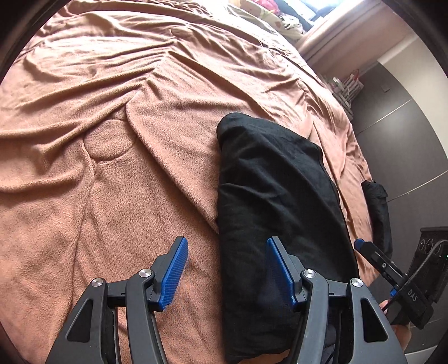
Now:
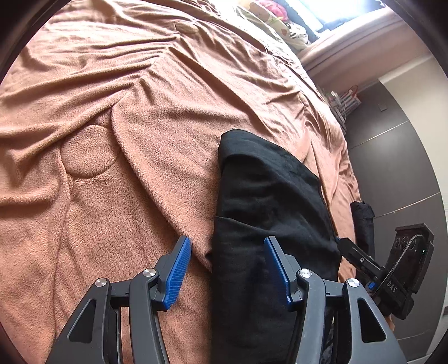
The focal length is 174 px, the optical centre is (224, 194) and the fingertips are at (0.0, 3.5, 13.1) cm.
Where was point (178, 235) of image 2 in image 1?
[189, 202]
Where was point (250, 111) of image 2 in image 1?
[249, 99]
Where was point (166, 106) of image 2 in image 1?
[172, 100]
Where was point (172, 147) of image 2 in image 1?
[181, 132]
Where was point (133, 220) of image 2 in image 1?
[150, 191]
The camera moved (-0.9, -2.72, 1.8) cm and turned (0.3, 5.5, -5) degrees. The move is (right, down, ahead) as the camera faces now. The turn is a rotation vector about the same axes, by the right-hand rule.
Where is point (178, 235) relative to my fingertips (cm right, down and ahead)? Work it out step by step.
Same point in image 1: (189, 202)
Lens distortion: small
With the camera's turn undone = (189, 202) rotated by (-0.3, -5.5, 5) degrees = (171, 199)
Disparity in y = 199 - 235 = -36 px
Pixels from centre = 199 - 194 = 5 px
Depth = (focal length * move down - pixels from centre * move ahead) / disparity = (174 * (-2.72) - 5 * 1.8) / (-36) = (-473.28 - 9) / (-36) = -482.28 / (-36) = 13.4 cm
Right of the camera: about -3.8 cm
Down from the camera: about 3.3 cm
From the fingertips = (right, down, depth) - fingertips = (-3.8, 3.3, 13.4) - (0.0, 3.5, 13.1) = (-3.8, -0.2, 0.3) cm
Would closing now pinch that exact spot? maybe
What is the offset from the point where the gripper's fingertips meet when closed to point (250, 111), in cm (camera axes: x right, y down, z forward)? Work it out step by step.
Same point in image 1: (249, 99)
Lens distortion: too large to triangulate
Depth: about 24.0 cm
Right of the camera: about 3.8 cm
Down from the camera: about -12.6 cm
From the fingertips = (right, down, depth) - fingertips = (3.8, -12.6, 24.0) - (0.0, 3.5, 13.1) = (3.8, -16.1, 10.9) cm
Would closing now pinch that exact spot? no
